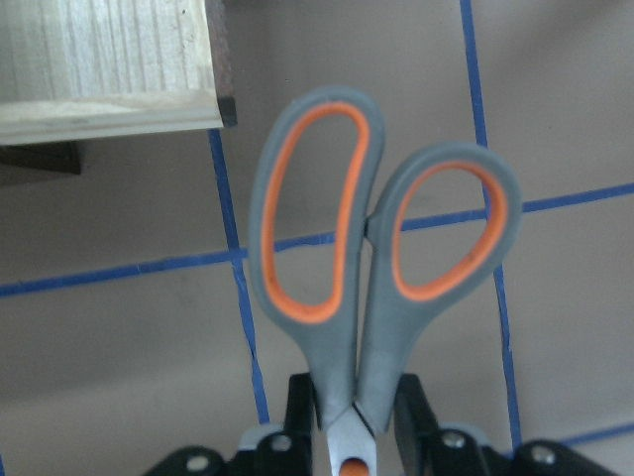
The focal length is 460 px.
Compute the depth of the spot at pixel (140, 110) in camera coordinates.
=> 0.231 metres
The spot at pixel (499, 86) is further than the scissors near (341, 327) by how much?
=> 0.287 metres
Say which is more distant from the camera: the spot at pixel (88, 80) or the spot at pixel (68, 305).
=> the spot at pixel (68, 305)
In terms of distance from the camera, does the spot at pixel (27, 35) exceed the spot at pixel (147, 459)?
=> no
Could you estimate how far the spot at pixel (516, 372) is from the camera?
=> 0.449 metres
